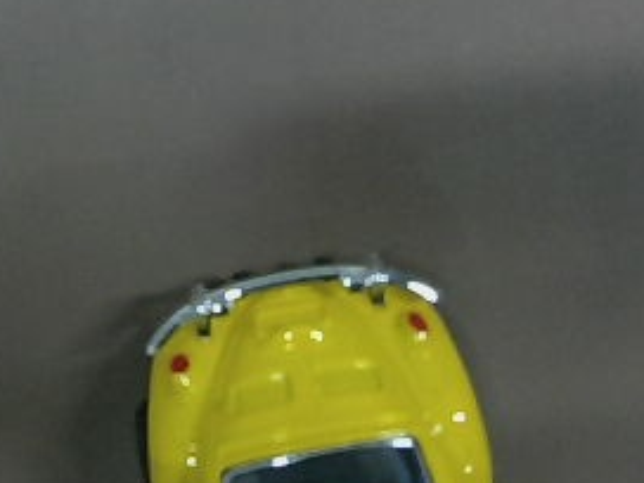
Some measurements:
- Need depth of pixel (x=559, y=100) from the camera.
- 16.4 centimeters
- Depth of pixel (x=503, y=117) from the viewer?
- 16.4 centimeters
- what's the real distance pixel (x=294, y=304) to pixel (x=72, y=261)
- 3.6 centimeters
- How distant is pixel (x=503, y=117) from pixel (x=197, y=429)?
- 6.4 centimeters
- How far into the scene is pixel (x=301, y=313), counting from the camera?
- 15.0 centimeters
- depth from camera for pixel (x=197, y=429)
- 14.4 centimeters
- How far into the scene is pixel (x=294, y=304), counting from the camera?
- 15.1 centimeters
